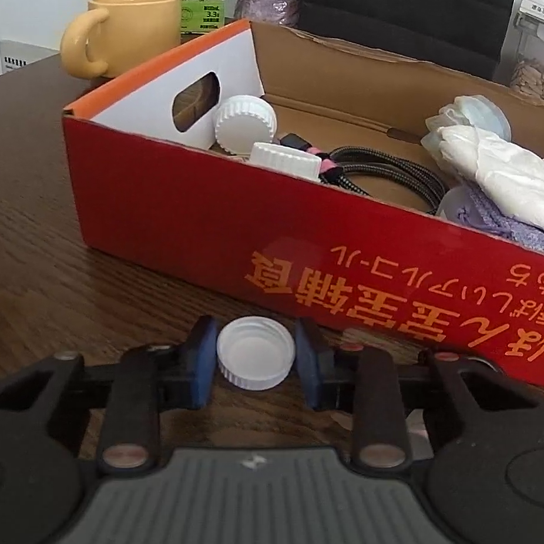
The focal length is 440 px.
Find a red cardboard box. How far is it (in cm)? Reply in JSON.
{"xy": [161, 201], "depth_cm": 16.8}
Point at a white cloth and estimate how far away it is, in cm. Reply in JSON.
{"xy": [514, 178], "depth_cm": 18.7}
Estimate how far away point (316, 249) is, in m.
0.155
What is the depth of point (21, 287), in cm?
18.2
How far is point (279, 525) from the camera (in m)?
0.043
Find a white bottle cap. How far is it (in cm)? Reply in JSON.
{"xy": [247, 119], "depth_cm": 26.6}
